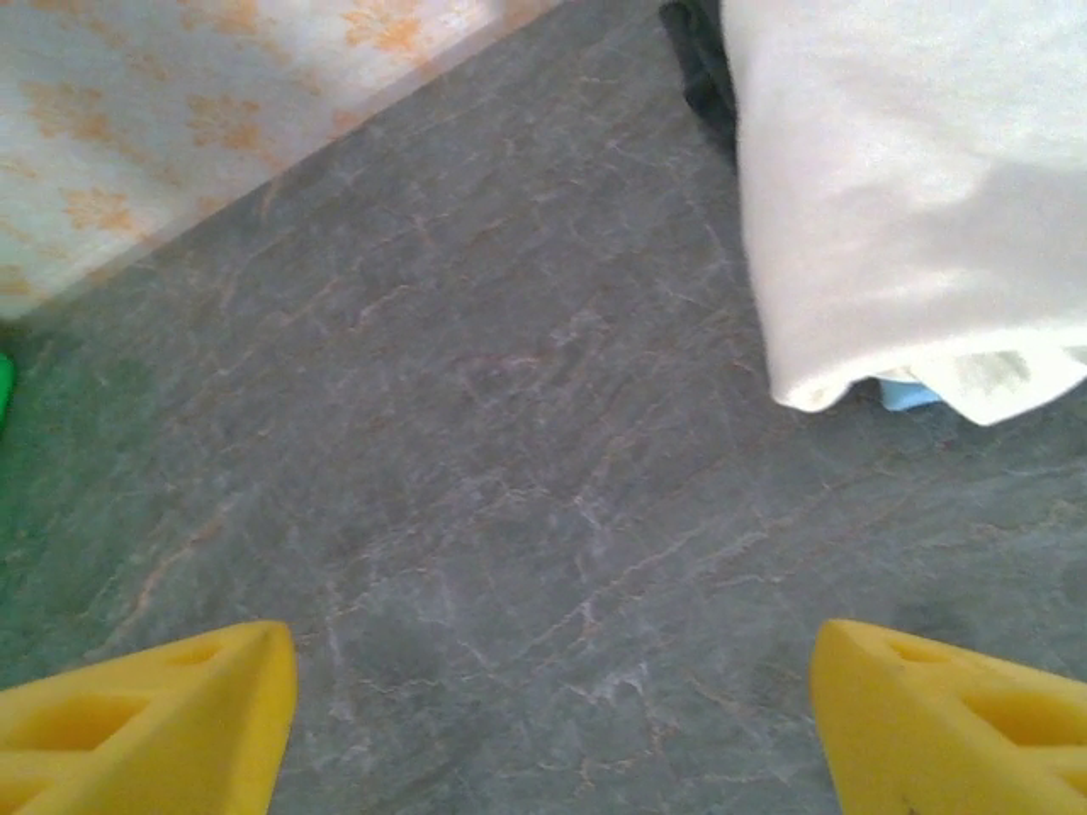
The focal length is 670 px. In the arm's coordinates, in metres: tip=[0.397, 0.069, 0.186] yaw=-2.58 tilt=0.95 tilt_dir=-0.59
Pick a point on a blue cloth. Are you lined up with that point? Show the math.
Blue cloth: at (901, 394)
Where the gripper would land if lowered straight down: (787, 661)
Gap right in the image: about 0.051 m
Gap up in the image: about 0.080 m
Image right, in the arm's axes = (cos(yaw), sin(yaw)) = (cos(-2.58), sin(-2.58)) = (-0.846, -0.533)
Image up, in the arm's axes = (-sin(yaw), cos(yaw)) = (0.533, -0.846)
Move = gap right * image right + gap up * image up = 0.051 * (-0.846, -0.533) + 0.080 * (0.533, -0.846) = (-0.001, -0.095) m
Goal = tip + move = (0.397, 0.069) + (-0.001, -0.095) = (0.396, -0.026) m
Distance to move = sqrt((-0.001)^2 + (-0.095)^2) = 0.095 m
Lined up (within 0.02 m)? 0.095 >= 0.02, so no
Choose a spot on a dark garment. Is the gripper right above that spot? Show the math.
Dark garment: at (692, 46)
Where the gripper would land if lowered straight down: (787, 661)
Gap right in the image: about -0.004 m
Gap up in the image: about 0.273 m
Image right, in the arm's axes = (cos(yaw), sin(yaw)) = (cos(-2.58), sin(-2.58)) = (-0.846, -0.533)
Image up, in the arm's axes = (-sin(yaw), cos(yaw)) = (0.533, -0.846)
Move = gap right * image right + gap up * image up = -0.004 * (-0.846, -0.533) + 0.273 * (0.533, -0.846) = (0.149, -0.229) m
Goal = tip + move = (0.397, 0.069) + (0.149, -0.229) = (0.546, -0.160) m
Distance to move = sqrt(0.149^2 + (-0.229)^2) = 0.273 m
Lined up (within 0.02 m)? 0.273 >= 0.02, so no
